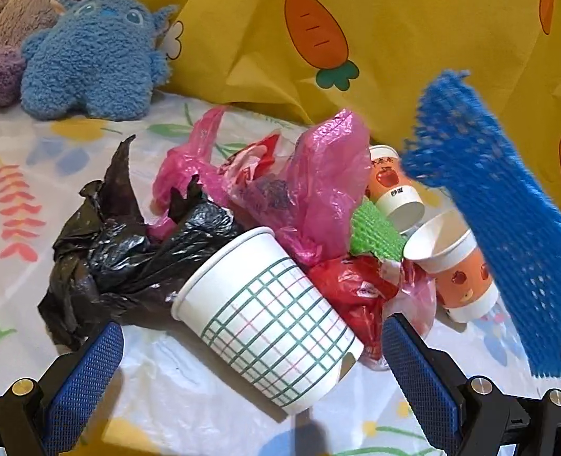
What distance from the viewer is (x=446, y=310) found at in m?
0.249

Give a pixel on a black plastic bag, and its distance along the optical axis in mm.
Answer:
(120,249), 135 mm

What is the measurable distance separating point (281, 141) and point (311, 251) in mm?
109

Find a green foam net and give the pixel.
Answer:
(377, 234)

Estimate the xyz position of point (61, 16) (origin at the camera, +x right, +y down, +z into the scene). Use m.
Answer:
(-0.274, -0.279, 0.272)

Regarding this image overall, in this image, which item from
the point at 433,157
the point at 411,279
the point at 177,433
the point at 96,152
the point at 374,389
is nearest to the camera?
the point at 177,433

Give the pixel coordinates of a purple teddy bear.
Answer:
[35, 3]

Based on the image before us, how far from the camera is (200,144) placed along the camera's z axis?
0.233 m

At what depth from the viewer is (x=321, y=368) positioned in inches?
4.94

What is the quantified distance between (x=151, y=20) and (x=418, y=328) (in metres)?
0.458

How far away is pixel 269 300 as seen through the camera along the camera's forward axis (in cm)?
13.3

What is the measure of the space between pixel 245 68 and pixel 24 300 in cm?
36.5

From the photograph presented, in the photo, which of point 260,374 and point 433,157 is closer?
point 260,374

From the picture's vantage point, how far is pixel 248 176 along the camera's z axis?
217mm

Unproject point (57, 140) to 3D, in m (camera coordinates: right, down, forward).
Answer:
(-0.219, -0.089, 0.252)

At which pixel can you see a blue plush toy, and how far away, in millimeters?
(94,54), 275 millimeters

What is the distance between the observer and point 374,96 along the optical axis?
0.441 m

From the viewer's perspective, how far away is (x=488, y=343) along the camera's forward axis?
248mm

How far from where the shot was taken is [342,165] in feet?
0.620

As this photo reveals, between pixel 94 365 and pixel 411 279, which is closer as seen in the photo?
pixel 94 365

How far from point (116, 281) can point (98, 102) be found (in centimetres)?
26.7

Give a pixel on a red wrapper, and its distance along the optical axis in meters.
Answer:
[355,292], 0.185 meters

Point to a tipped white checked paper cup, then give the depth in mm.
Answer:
(271, 318), 131 mm
